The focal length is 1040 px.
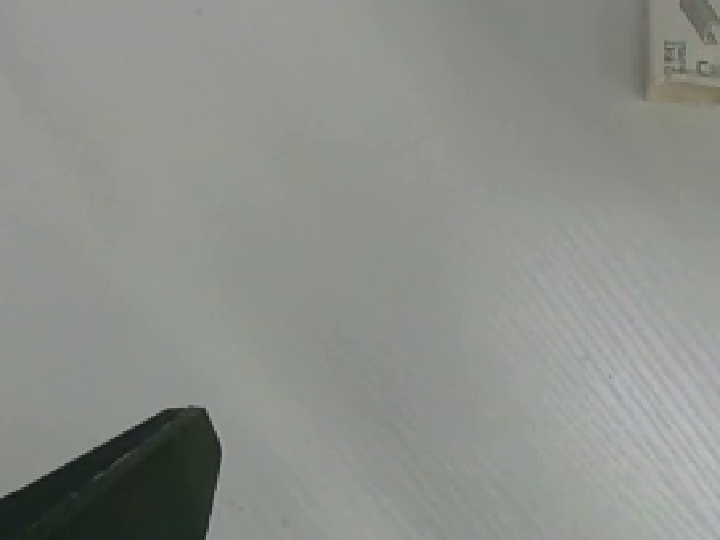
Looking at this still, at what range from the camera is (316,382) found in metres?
0.331

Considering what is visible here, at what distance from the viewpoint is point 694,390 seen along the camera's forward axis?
0.342 metres

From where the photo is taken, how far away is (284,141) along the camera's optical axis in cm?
35.0

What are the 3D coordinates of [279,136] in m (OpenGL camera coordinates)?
(-0.026, 0.044, -0.350)

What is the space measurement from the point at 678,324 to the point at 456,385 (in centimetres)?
8.1

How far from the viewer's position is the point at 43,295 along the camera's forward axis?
33.1 centimetres

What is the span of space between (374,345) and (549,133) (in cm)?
9.8

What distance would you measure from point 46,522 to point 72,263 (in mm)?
237

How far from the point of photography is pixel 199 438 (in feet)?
0.491

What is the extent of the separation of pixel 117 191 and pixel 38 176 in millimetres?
24

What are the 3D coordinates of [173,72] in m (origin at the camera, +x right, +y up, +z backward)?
(-0.060, 0.064, -0.352)

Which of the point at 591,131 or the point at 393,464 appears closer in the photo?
the point at 393,464

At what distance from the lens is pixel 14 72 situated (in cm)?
34.7

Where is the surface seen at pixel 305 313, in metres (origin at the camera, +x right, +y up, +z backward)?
(-0.017, -0.014, -0.336)

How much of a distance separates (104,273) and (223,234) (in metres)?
0.038

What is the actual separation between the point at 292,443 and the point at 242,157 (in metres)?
0.094

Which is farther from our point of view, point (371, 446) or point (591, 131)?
point (591, 131)

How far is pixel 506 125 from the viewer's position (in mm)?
359

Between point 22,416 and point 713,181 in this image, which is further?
point 713,181

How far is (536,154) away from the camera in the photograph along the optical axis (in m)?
0.357

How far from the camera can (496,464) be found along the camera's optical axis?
0.329m
